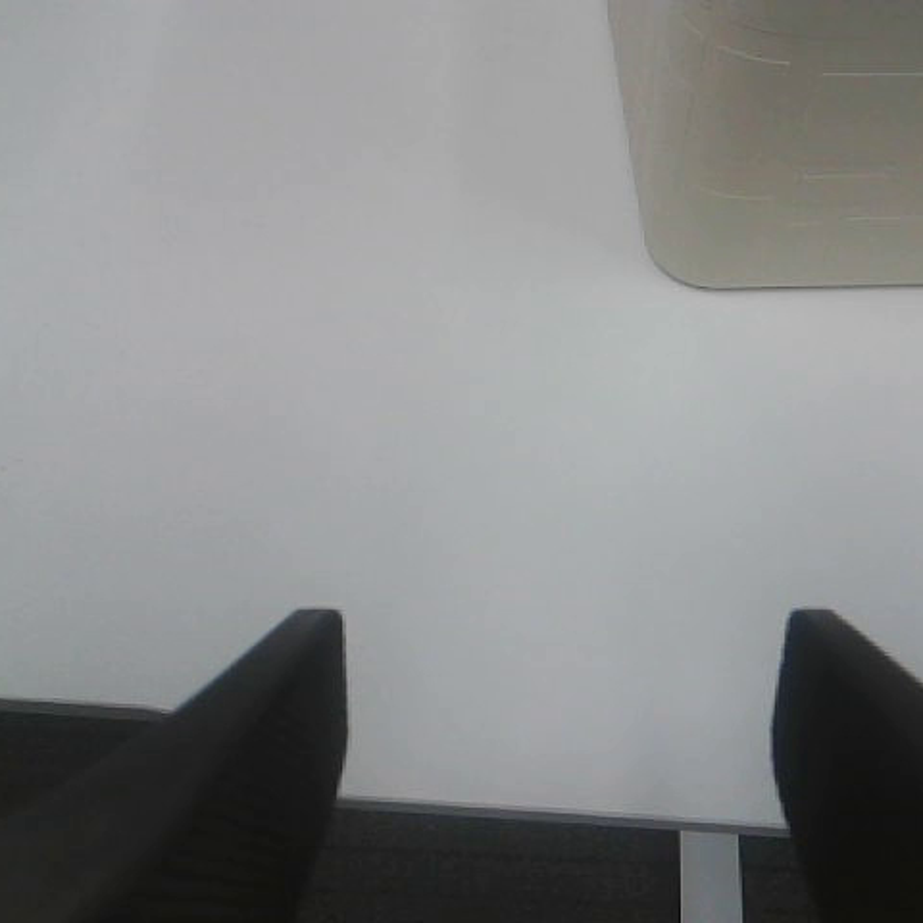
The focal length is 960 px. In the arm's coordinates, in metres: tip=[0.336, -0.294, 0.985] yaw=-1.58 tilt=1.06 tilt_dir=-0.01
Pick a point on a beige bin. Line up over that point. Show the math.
Beige bin: at (870, 156)
Spot straight below the gripper: below the picture
Gap right in the picture ≈ 0.129 m
Gap up in the picture ≈ 0.272 m
Picture right, in the arm's axes = (cos(yaw), sin(yaw)) = (cos(-1.58), sin(-1.58)) = (-0.009, -1.000)
Picture up, in the arm's axes = (-sin(yaw), cos(yaw)) = (1.000, -0.009)
Move = gap right · picture right + gap up · picture up = 0.129 · (-0.009, -1.000) + 0.272 · (1.000, -0.009) = (0.271, -0.131) m
Goal = tip + move = (0.336, -0.294) + (0.271, -0.131) = (0.607, -0.425) m
Distance to move = √(0.271² + (-0.131)²) = 0.301 m
Lined up to begin with (within 0.02 m)? 0.301 ≥ 0.02, so no
